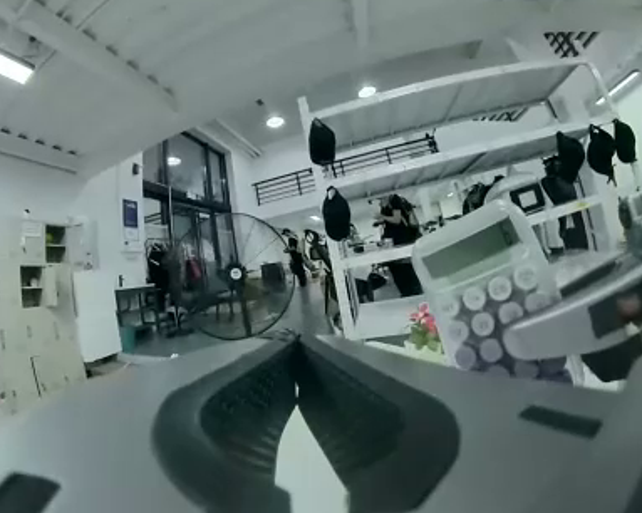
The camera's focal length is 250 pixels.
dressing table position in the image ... no dressing table in view
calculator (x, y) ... column 491, row 294
